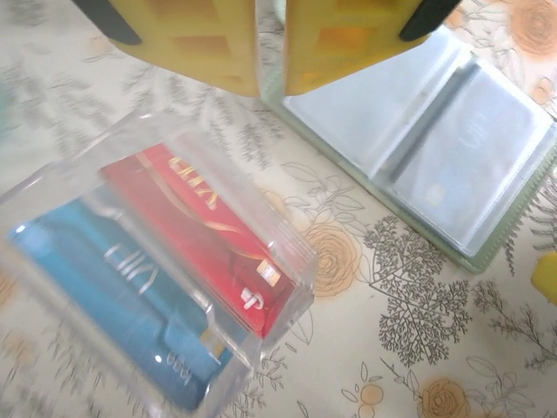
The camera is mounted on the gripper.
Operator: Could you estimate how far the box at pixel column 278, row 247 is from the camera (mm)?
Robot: 162 millimetres
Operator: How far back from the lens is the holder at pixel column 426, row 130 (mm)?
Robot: 184 millimetres
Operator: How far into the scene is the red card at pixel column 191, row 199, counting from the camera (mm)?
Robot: 145 millimetres
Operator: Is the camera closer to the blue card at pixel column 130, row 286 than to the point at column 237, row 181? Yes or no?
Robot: yes
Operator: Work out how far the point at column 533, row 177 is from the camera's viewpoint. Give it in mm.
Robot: 196 millimetres
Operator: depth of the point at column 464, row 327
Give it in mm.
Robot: 191 millimetres
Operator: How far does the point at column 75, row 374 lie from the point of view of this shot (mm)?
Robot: 166 millimetres
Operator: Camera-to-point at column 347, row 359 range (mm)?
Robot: 182 millimetres
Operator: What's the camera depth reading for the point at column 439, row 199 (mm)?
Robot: 182 millimetres
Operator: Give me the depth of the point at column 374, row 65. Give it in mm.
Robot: 183 millimetres
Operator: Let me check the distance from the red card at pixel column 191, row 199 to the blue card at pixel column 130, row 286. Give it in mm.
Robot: 42 millimetres
